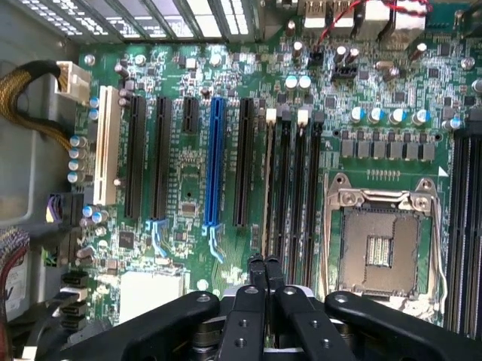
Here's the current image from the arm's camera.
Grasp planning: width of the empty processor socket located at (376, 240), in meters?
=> around 0.049 m
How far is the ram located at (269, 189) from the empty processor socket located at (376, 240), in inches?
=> around 3.1 in
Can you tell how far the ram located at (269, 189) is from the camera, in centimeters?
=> around 20.8 cm
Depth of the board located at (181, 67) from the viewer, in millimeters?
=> around 219 mm
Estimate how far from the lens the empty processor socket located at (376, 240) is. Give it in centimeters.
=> around 20.0 cm
